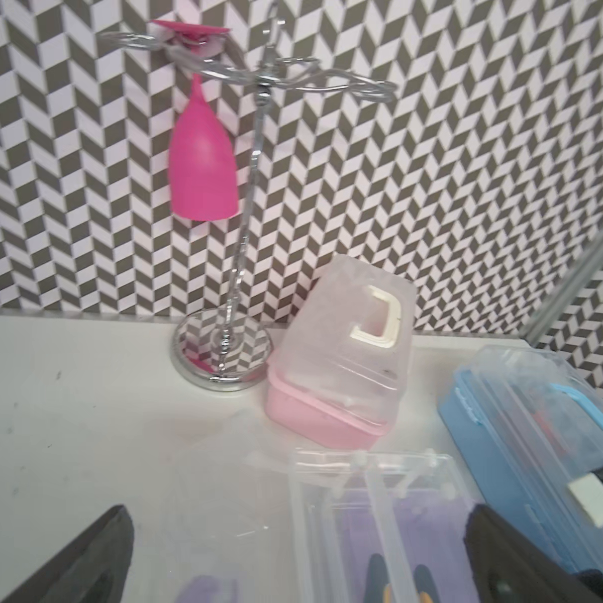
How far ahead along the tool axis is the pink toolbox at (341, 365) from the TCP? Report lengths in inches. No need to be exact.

9

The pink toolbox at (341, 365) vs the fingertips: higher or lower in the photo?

higher

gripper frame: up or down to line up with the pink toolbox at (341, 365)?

down

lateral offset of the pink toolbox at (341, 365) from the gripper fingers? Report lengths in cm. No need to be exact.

right 7

